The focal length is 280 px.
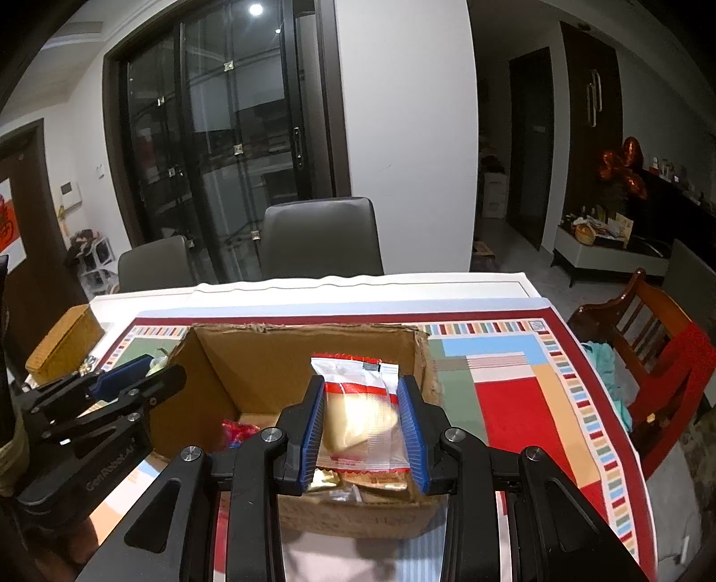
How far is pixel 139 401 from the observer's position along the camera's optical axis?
10.1 cm

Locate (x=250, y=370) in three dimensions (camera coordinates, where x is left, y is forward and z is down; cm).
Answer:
(11.9, 27.3, 6.6)

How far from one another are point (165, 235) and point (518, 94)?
3.672 meters

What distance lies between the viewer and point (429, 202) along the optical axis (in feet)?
3.942

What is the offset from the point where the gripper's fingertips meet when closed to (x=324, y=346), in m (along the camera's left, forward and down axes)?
(0.035, 0.115, -0.003)

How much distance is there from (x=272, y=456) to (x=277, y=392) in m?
0.239

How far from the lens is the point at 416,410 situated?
9.0 cm

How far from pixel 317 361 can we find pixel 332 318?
1.183 ft

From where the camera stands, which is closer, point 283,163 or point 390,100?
point 390,100

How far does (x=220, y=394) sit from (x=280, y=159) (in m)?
1.293

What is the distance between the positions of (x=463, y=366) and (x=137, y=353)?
628mm

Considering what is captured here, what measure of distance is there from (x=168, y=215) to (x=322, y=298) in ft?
5.344

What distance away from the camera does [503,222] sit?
9.806ft

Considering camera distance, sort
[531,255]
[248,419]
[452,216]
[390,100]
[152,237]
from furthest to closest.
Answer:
[531,255] > [152,237] > [452,216] > [390,100] > [248,419]

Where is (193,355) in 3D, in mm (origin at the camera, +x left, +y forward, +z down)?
(176, 246, 49)

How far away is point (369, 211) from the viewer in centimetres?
79.9

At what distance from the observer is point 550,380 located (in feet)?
1.066

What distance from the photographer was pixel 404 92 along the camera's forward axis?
0.902 metres

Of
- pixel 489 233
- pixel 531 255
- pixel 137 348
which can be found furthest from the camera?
pixel 489 233

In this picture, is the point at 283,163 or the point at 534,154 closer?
the point at 283,163

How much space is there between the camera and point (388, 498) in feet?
0.724

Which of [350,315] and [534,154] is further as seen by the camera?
[534,154]

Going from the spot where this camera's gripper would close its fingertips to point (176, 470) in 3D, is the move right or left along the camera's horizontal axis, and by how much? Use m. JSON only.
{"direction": "left", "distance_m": 0.051}

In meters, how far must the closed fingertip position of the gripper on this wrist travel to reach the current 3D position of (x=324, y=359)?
0.023

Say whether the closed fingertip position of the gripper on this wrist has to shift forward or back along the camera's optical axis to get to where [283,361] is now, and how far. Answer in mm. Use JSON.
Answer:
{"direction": "forward", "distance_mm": 131}

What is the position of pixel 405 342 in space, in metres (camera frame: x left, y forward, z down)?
(-0.037, 0.234, 0.029)

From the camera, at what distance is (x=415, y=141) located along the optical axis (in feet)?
3.400
